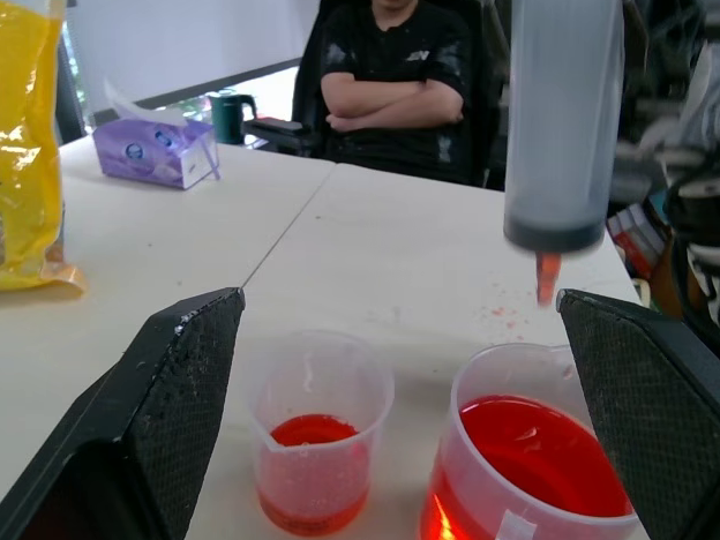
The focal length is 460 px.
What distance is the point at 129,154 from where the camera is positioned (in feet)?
1.859

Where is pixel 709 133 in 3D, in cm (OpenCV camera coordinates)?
(18.2, -7.1, 23.7)

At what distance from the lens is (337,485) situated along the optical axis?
0.222 m

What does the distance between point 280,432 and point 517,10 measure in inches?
9.32

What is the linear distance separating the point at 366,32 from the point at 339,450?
3.834ft

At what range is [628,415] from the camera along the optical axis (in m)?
0.076

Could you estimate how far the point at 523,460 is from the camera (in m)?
0.236

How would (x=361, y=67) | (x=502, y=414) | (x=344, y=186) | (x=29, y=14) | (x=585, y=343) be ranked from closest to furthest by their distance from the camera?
(x=585, y=343) < (x=502, y=414) < (x=29, y=14) < (x=344, y=186) < (x=361, y=67)

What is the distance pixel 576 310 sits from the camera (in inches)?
3.66

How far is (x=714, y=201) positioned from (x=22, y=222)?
49.4 cm

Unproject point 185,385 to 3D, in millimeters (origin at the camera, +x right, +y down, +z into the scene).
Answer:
(-27, 18, 71)

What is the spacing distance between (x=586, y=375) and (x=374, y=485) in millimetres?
217

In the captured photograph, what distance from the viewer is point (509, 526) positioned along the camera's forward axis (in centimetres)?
16.5

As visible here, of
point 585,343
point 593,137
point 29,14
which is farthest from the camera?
point 29,14

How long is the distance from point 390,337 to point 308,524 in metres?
0.175

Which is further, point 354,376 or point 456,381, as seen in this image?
point 354,376

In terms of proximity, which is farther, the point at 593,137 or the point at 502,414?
the point at 502,414

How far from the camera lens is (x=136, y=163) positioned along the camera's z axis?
22.50 inches

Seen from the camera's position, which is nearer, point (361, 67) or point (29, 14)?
point (29, 14)

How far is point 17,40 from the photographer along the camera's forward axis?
356 millimetres

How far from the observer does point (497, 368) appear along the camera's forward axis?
0.232 meters

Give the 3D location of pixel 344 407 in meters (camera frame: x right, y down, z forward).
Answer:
(-0.009, 0.081, 0.267)

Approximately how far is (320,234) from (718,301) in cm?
36.6
